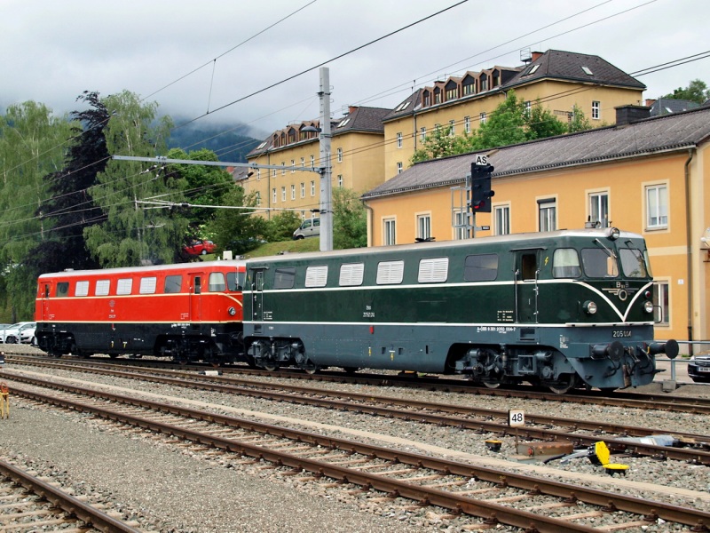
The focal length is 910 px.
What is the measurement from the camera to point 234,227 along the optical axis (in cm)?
6856

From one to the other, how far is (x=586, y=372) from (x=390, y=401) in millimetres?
3887

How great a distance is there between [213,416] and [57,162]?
5752cm

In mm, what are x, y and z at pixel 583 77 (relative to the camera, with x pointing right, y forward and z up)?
(17231, 68938, 14220)

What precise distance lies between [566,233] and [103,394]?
10.7 metres

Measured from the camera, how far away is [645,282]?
19.2m

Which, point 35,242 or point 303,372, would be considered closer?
point 303,372

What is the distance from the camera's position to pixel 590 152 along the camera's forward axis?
34844 millimetres

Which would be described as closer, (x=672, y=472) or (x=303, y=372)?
(x=672, y=472)

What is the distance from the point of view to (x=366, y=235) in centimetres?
5997

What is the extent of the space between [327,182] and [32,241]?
1699 inches

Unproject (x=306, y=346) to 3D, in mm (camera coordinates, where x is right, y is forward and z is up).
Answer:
(-1298, 24531, -2155)

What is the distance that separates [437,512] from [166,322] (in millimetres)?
22308

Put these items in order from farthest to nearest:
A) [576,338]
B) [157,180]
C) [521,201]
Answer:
[157,180] > [521,201] > [576,338]

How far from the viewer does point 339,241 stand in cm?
6053

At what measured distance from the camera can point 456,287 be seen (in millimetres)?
20312

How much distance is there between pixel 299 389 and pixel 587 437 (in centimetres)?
890

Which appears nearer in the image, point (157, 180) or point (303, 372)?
point (303, 372)

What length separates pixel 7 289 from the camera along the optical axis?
216 ft

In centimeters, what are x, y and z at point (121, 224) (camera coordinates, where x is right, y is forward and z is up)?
(-1501, 5869, 271)

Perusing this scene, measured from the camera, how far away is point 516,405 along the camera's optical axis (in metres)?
17.7

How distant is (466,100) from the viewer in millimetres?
74250

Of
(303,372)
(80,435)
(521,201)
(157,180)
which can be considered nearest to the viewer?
(80,435)
